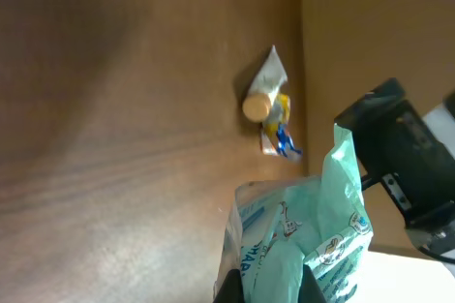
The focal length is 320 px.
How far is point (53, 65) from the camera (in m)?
0.257
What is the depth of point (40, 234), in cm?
25.0
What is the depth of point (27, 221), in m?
0.241
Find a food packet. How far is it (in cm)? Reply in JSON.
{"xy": [298, 224], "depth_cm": 10.5}
